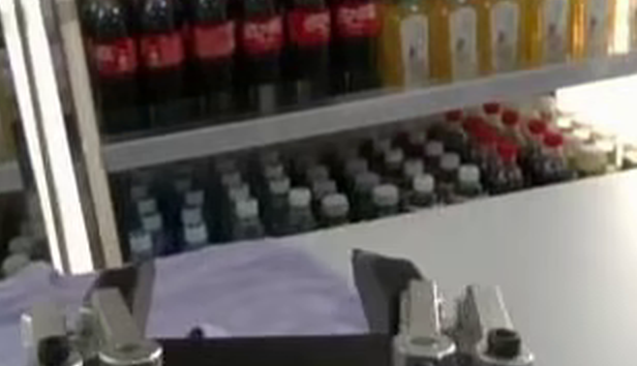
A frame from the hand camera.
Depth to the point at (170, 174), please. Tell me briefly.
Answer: The depth of the point at (170, 174) is 120.7 cm.
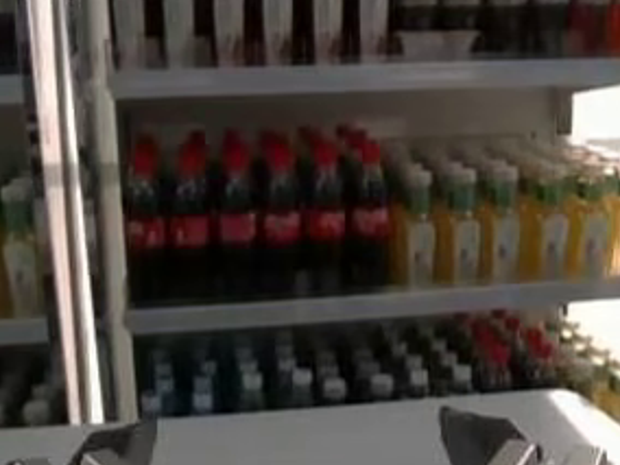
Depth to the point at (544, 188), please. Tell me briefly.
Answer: The depth of the point at (544, 188) is 117.8 cm.
